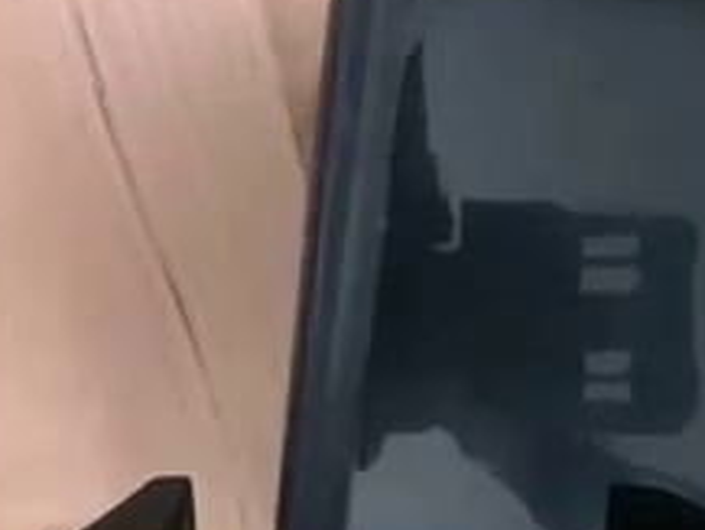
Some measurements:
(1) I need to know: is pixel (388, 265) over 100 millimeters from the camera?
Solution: yes
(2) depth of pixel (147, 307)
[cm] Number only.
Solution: 18.1
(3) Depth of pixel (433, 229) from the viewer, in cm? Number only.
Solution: 18.0
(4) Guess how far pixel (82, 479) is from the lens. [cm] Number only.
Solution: 18.5
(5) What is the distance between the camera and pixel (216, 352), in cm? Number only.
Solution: 18.3
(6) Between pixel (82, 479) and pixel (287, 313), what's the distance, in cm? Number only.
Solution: 4.7
